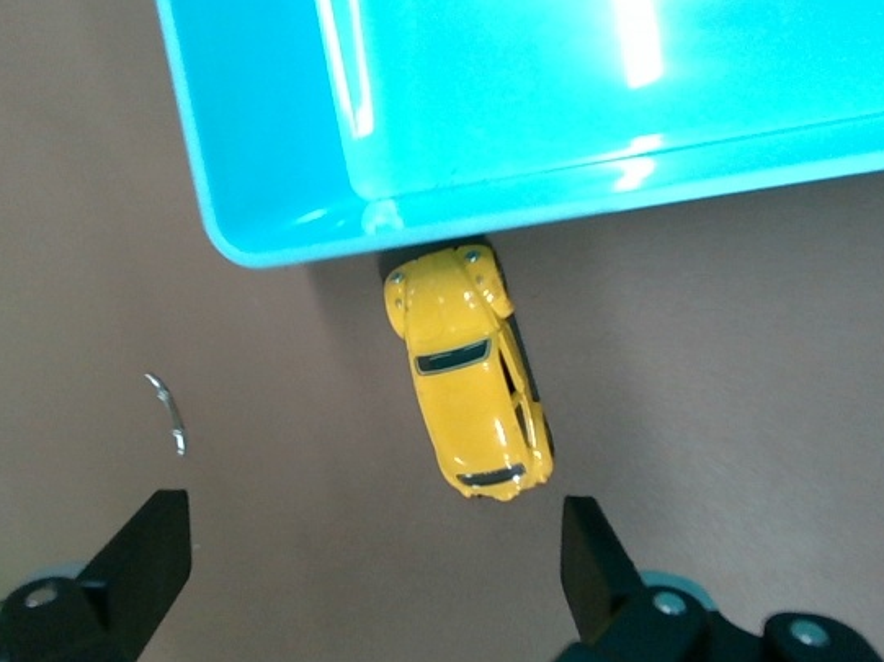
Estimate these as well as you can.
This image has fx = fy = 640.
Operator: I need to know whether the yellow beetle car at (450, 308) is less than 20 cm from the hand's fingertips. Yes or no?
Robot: Yes.
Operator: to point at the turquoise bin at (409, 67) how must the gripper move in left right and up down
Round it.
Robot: Right: 1 cm / up: 14 cm.
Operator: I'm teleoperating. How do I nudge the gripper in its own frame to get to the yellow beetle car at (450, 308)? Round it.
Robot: Right: 2 cm / up: 5 cm / forward: 8 cm.
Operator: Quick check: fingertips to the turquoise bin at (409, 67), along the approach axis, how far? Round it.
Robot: 10 cm.
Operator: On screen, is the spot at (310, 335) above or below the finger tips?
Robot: Above.
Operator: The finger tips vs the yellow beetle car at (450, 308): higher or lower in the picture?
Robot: Lower.
